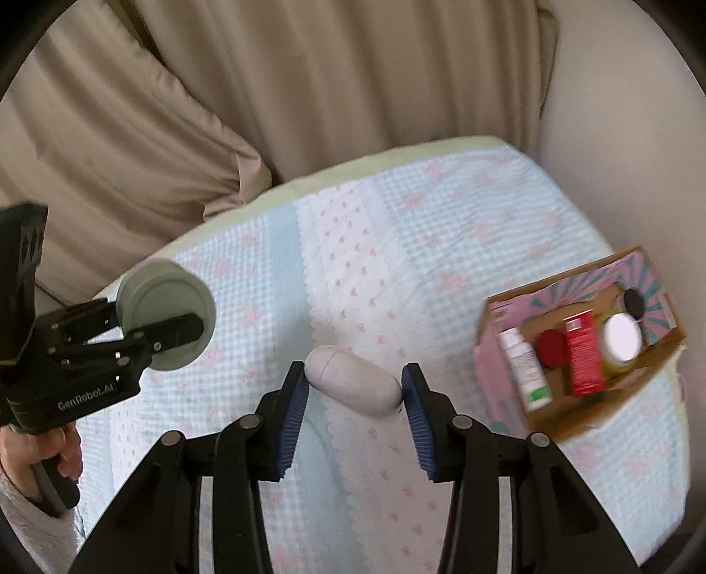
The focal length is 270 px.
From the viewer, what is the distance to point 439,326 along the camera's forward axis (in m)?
0.365

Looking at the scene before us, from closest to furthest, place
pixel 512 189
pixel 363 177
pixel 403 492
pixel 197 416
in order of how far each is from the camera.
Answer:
1. pixel 403 492
2. pixel 197 416
3. pixel 512 189
4. pixel 363 177

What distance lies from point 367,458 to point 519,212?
483 millimetres

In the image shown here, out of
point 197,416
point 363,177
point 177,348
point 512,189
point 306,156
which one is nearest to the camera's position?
point 177,348

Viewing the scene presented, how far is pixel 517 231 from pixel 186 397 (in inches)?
25.98

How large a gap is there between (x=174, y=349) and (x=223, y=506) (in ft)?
0.372

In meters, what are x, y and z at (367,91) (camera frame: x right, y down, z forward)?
(0.033, -0.505, 0.524)

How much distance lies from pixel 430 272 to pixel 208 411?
0.429 metres

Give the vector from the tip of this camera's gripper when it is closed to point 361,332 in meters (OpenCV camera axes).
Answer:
(0.009, 0.013, 0.262)

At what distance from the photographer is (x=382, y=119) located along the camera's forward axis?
609 millimetres

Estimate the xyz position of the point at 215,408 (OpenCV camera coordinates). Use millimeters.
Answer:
(-229, 180, 378)

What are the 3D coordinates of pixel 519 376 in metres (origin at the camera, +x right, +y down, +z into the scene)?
(0.191, 0.091, 0.264)

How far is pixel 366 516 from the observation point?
0.841 ft

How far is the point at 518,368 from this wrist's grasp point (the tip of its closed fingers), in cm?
24.0

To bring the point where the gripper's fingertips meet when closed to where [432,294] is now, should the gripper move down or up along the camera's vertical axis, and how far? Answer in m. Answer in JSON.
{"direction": "up", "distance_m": 0.042}

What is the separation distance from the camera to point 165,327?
4.68 inches

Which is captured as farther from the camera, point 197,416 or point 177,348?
point 197,416

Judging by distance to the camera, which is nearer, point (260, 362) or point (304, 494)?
point (304, 494)

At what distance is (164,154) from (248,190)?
0.841ft

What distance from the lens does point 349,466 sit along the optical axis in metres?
0.298

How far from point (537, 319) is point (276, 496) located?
17.37 inches

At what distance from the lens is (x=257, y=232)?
0.565m

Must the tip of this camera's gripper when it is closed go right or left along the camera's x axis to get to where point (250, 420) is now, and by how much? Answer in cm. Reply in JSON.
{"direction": "left", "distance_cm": 3.5}

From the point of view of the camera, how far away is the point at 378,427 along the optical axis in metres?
0.318

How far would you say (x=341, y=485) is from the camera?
286 millimetres

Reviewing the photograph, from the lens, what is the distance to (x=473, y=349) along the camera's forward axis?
13.22 inches

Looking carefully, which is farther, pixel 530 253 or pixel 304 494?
pixel 530 253
